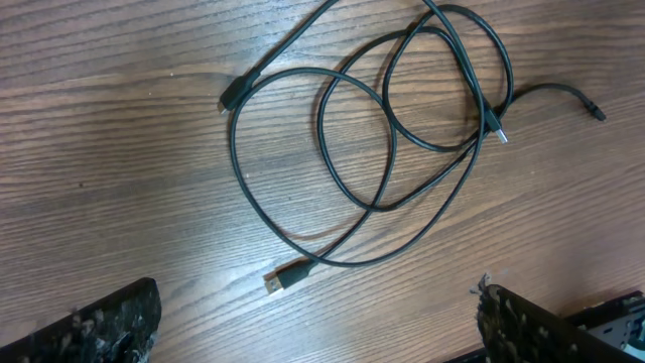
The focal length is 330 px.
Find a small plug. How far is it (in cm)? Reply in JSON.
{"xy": [287, 275], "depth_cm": 28.6}
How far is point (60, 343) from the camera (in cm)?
6.0
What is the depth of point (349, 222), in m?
0.295
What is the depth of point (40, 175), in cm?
21.7
